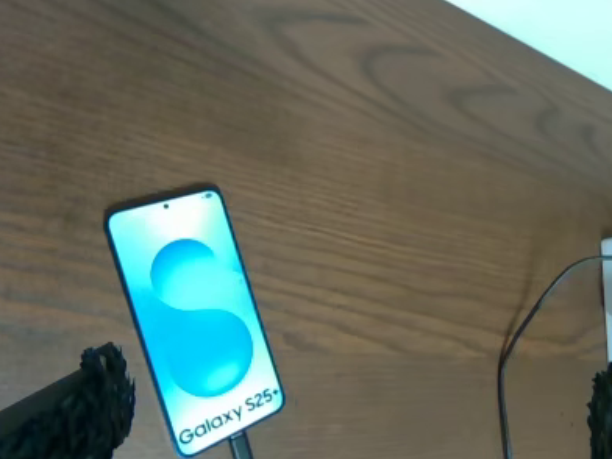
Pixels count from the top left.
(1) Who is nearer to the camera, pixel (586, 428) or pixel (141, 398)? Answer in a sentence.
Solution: Pixel (141, 398) is closer.
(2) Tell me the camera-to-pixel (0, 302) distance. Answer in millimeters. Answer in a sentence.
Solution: I'd estimate 292mm.
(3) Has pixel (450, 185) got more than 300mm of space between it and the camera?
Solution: yes
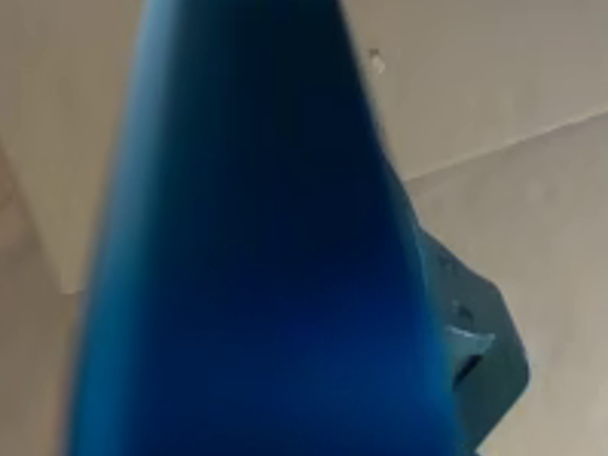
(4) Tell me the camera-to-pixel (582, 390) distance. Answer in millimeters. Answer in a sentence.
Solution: I'd estimate 945mm.
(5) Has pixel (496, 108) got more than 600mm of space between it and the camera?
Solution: yes
